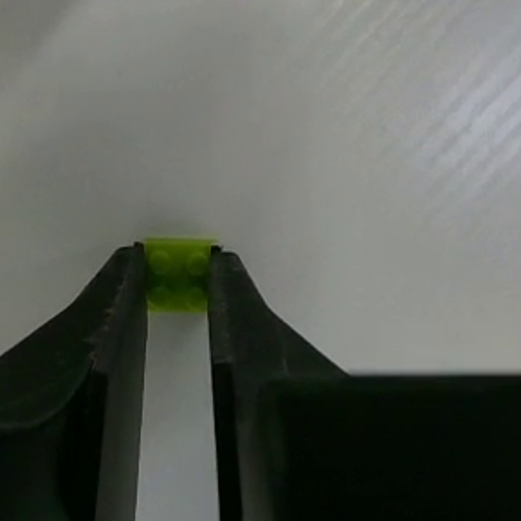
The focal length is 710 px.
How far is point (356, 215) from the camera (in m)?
0.15
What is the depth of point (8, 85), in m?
0.14
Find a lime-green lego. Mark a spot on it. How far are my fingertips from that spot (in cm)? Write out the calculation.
Where the fingertips would meet: at (178, 267), depth ≈ 14.9 cm
Lime-green lego: at (177, 260), depth ≈ 14.4 cm
Forward = object depth − fingertip depth = 14.4 − 14.9 = -0.5 cm
Right of the fingertips ≈ 0.0 cm
Down from the fingertips ≈ -0.2 cm
Distance = √(forward² + right² + down²) = √((-0.5)² + 0.0² + (-0.2)²) = 0.5 cm
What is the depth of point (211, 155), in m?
0.15
